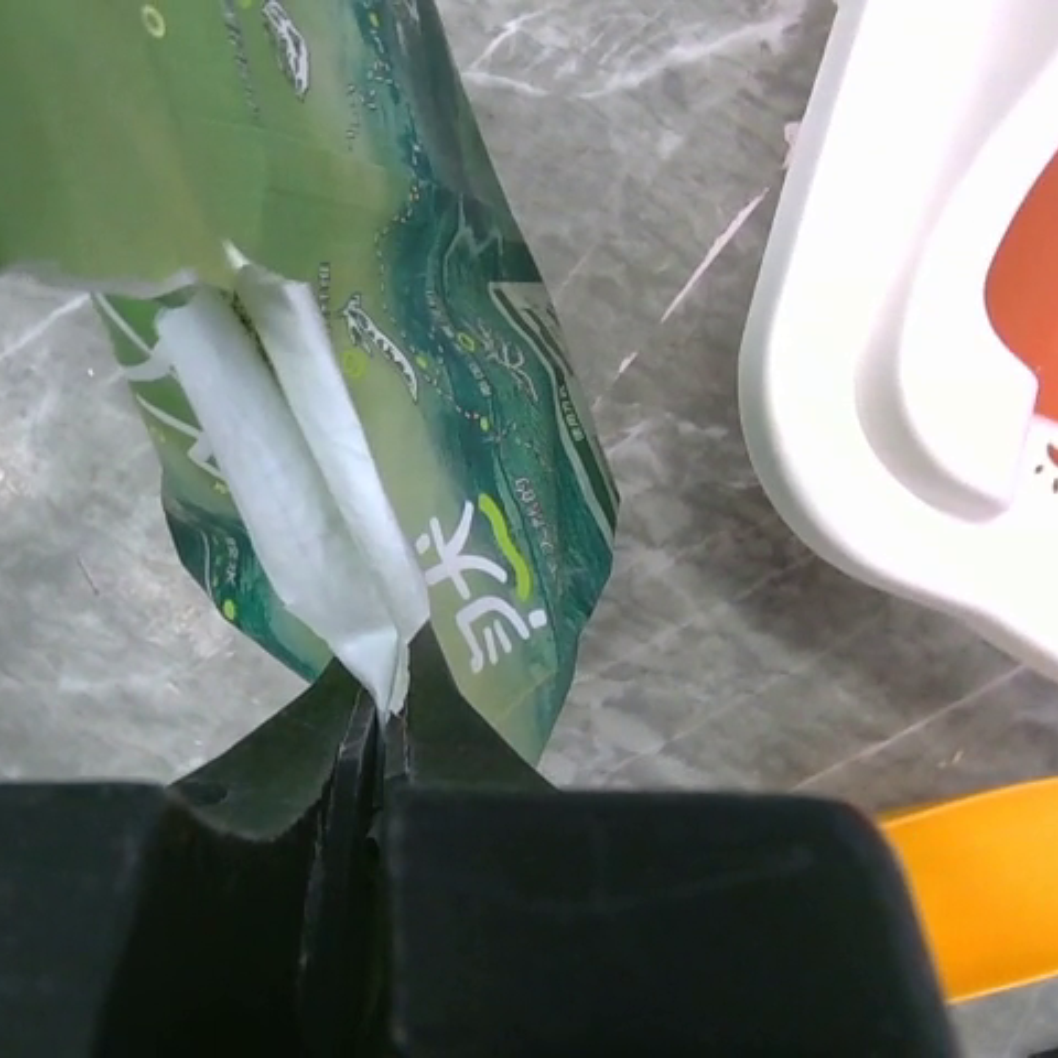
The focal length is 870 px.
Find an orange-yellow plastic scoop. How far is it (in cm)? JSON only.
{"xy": [1010, 869], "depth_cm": 27.8}
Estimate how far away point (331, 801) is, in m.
0.073
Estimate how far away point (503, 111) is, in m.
0.311
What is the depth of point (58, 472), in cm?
31.1
